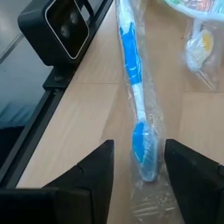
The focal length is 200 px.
the blue handle at pixel column 134, row 69 distance from fingertips:
2.5 inches
